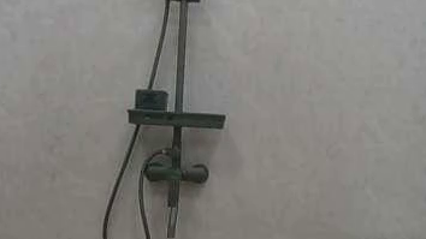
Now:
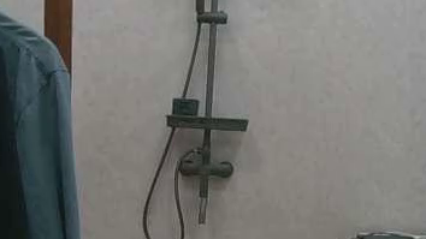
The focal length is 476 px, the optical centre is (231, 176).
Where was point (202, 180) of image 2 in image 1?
[172, 187]
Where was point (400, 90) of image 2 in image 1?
[400, 82]
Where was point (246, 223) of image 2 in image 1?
[223, 236]
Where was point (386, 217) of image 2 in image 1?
[385, 228]
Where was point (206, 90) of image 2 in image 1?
[176, 80]
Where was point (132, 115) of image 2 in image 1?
[90, 110]
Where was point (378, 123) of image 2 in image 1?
[376, 119]
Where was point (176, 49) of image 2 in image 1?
[140, 32]
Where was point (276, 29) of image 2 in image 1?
[258, 9]
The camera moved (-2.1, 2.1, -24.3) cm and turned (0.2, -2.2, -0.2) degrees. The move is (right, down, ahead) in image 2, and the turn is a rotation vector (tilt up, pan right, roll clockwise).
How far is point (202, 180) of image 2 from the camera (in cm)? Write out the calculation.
In image 1: (172, 187)
Lens distortion: small
Corrected for the turn = (172, 187) rotated by (-0.2, 2.2, 0.2) degrees = (190, 188)
Disparity in x = 190 - 202 = -12 px
Pixels from centre = 190 - 231 = -41 px
Depth = (focal length × move right - pixels from centre × move ahead) / disparity = (476 × (-2.1) - (-41) × (-24.3)) / (-12) = (-999.6 - 996.3) / (-12) = -1995.9 / (-12) = 166.3 cm
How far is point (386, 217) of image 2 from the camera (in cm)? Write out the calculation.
In image 1: (385, 228)
Lens distortion: small
Corrected for the turn = (385, 228) rotated by (-0.2, 2.2, 0.2) degrees = (405, 231)
Disparity in x = 405 - 386 = 19 px
Pixels from centre = 405 - 231 = 174 px
Depth = (focal length × move right - pixels from centre × move ahead) / disparity = (476 × (-2.1) - 174 × (-24.3)) / 19 = (-999.6 - (-4228.2)) / 19 = 3228.6 / 19 = 169.9 cm
